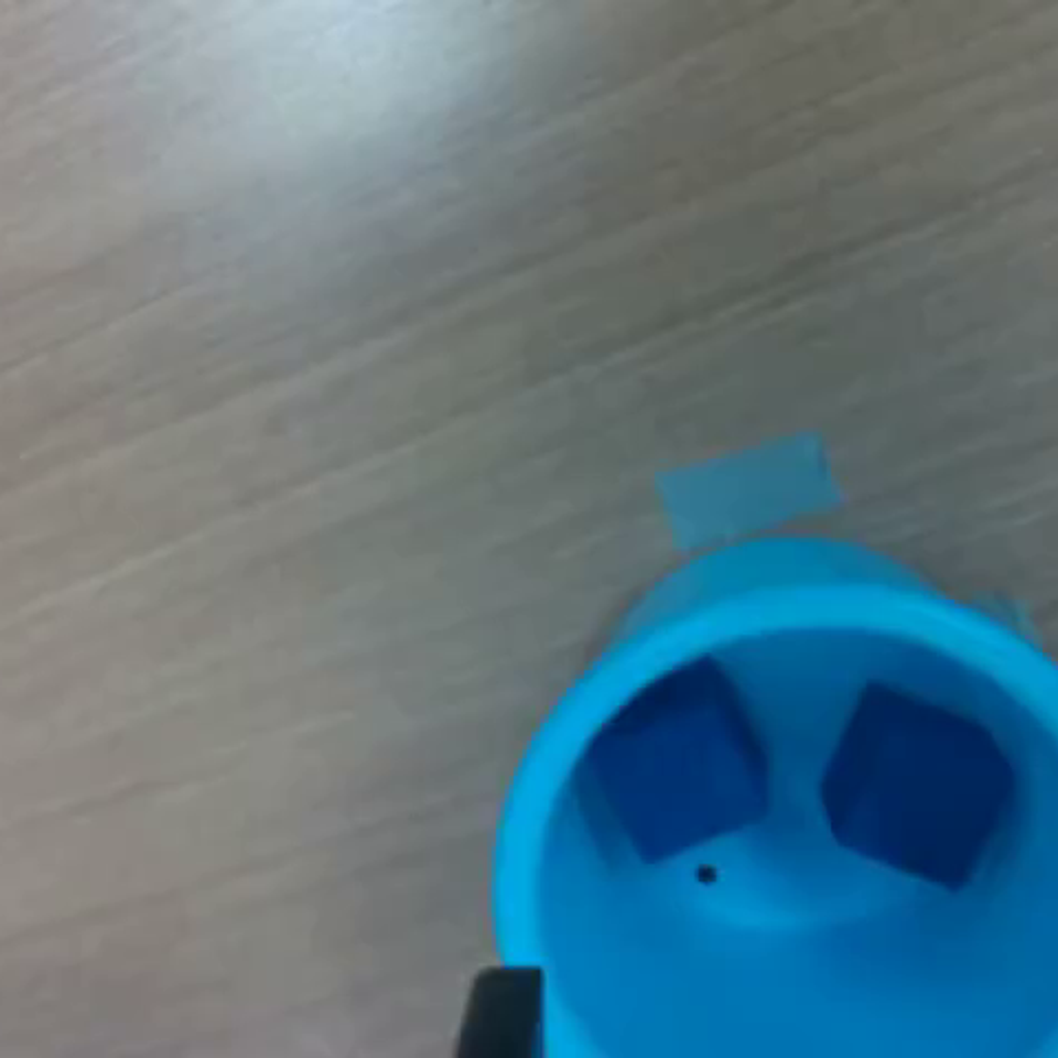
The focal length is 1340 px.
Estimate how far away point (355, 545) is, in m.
0.271
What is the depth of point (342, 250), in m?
0.257
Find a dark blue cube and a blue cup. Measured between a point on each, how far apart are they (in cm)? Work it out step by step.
Dark blue cube: at (915, 787), depth ~ 24.9 cm
Blue cup: at (765, 942), depth ~ 27.6 cm
Gap in the image plane ~ 4.4 cm
Depth gap = 27.6 - 24.9 = 2.7 cm
Distance = sqrt(gap in the image plane**2 + depth gap**2) = sqrt(4.4**2 + 2.7**2) = 5.2 cm
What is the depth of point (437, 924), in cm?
29.0
